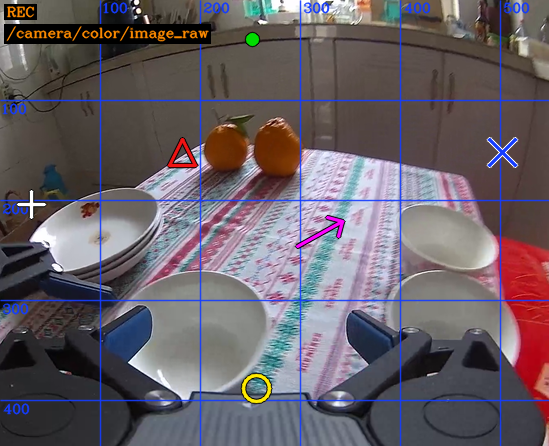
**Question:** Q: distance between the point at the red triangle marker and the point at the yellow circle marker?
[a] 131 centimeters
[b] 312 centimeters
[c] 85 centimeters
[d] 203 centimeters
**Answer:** a

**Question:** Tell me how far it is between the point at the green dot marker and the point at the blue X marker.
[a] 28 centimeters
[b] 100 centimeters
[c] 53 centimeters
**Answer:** b

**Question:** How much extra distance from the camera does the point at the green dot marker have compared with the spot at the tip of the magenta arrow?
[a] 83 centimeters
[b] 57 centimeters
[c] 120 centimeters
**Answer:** b

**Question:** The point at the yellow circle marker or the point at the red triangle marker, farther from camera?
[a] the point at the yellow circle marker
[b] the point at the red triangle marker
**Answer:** b

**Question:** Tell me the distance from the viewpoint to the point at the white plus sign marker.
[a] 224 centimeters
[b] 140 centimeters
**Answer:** b

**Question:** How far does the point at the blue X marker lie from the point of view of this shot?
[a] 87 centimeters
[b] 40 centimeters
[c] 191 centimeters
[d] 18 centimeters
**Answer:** a

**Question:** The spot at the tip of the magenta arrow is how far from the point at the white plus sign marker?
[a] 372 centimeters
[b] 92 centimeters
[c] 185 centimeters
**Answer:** c

